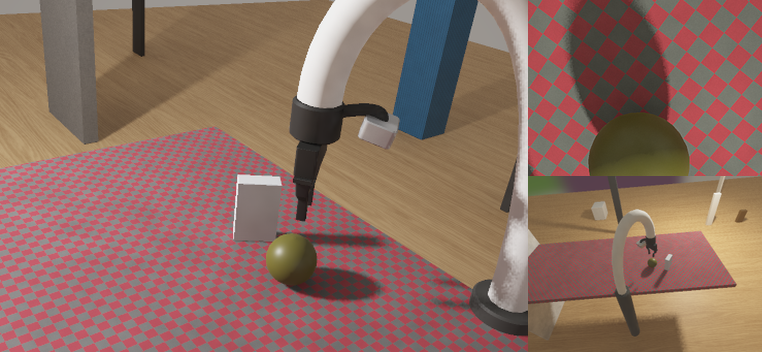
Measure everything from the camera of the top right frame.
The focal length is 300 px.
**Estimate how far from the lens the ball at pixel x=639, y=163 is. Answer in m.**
0.161m.

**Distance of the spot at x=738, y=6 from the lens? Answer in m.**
0.216m.

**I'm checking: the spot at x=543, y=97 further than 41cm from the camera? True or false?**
False.

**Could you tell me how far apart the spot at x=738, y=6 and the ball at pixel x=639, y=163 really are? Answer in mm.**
131mm.

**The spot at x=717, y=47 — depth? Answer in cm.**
21.9cm.

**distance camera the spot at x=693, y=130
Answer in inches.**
8.9in.

